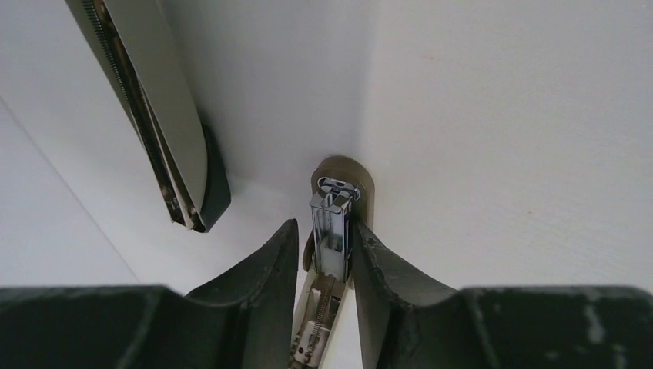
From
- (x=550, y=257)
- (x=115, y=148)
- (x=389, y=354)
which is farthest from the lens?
(x=115, y=148)

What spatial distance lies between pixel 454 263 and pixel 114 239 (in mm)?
392

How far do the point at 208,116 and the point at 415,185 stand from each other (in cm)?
10.2

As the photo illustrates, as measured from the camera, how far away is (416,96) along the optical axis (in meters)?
0.106

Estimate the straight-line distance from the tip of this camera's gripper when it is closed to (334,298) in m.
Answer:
0.034

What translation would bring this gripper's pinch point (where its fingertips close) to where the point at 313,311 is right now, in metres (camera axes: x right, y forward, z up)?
(-0.005, 0.001, -0.039)

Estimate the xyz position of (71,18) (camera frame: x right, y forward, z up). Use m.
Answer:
(-0.122, 0.156, 0.080)

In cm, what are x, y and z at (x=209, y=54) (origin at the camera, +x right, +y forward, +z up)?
(-4.8, 13.2, 5.3)

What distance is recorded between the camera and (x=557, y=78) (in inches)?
3.36

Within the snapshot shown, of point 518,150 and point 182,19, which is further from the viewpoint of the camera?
point 182,19

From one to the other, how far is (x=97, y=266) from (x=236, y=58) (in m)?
0.397

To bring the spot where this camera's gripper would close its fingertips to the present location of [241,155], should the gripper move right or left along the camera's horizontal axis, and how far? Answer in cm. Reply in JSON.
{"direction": "left", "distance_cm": 4.2}

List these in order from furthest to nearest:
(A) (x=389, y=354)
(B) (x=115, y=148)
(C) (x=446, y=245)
(B) (x=115, y=148) > (C) (x=446, y=245) > (A) (x=389, y=354)

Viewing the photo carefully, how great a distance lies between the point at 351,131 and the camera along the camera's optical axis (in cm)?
12.7

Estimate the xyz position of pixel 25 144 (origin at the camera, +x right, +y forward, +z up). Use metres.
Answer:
(-0.266, 0.288, 0.038)

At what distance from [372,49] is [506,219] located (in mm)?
79

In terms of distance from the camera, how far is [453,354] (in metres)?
0.038

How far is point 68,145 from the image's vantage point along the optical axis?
262mm

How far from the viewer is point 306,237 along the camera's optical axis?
0.626 ft

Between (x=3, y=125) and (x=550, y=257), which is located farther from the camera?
(x=3, y=125)

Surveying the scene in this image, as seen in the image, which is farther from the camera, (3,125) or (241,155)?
(3,125)

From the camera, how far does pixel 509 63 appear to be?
0.288ft

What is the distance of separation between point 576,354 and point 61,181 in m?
0.412

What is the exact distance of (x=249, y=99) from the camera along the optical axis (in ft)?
0.455

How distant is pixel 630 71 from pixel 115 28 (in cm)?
15.1

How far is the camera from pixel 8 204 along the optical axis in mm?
292

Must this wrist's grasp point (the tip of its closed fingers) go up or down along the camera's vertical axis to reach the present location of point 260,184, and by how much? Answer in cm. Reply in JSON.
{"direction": "up", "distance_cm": 1.9}
